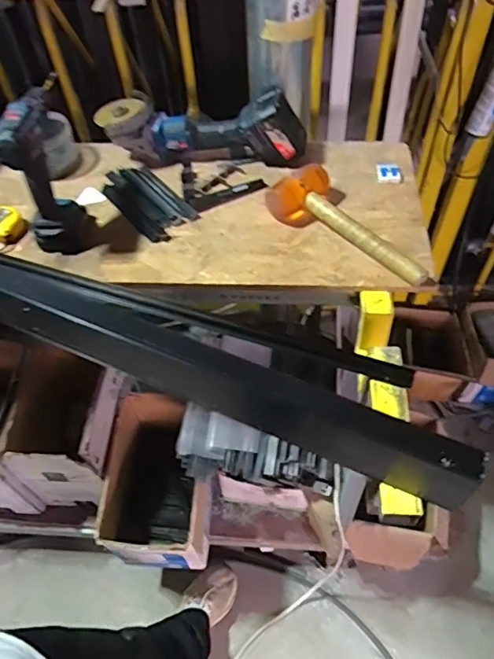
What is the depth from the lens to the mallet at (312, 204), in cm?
81.3
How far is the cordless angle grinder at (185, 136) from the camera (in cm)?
93.7
